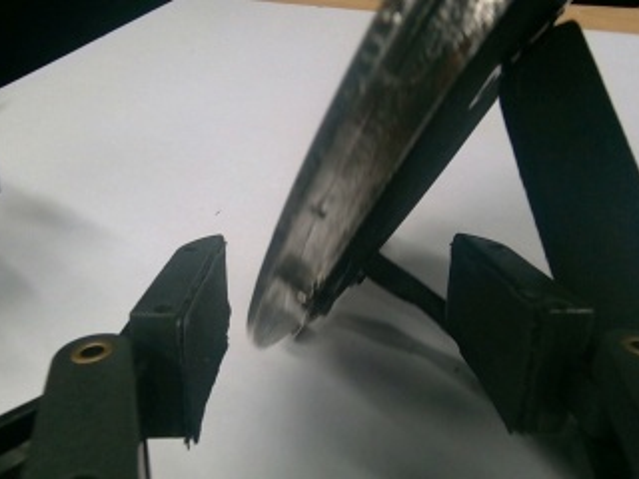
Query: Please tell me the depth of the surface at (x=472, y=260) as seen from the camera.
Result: 3.5 in
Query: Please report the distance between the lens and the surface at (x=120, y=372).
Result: 2.4 in
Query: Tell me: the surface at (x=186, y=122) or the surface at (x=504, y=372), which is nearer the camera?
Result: the surface at (x=504, y=372)
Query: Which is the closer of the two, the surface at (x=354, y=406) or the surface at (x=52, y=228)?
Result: the surface at (x=354, y=406)
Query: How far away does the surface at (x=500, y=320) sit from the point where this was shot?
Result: 3.2 in
